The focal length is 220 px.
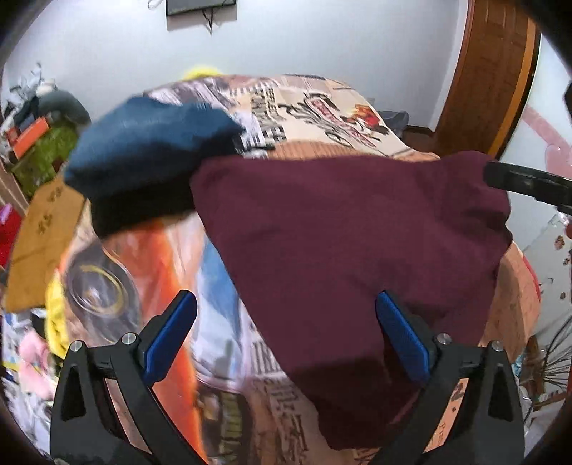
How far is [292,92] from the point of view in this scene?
58.4 cm

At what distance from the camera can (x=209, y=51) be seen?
915mm

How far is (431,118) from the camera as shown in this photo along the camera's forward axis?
1655 millimetres

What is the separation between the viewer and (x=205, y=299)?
0.211 metres

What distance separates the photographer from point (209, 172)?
23.6 centimetres

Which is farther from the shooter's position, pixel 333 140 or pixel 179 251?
pixel 333 140

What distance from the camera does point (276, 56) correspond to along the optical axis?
1059 millimetres

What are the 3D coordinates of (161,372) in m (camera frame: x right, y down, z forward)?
(-0.048, 0.054, 0.060)

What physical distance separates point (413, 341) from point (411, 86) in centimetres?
209.8

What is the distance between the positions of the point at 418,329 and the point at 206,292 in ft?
0.667

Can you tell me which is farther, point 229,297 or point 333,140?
point 333,140

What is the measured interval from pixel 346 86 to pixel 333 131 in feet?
1.372

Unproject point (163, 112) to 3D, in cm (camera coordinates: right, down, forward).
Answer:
(-22.8, -21.6, 31.5)

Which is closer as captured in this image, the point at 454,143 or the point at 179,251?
the point at 179,251

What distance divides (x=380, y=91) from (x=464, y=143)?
2.904 feet

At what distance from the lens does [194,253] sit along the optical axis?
262mm

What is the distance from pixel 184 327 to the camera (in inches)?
3.51

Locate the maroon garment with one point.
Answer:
(350, 243)
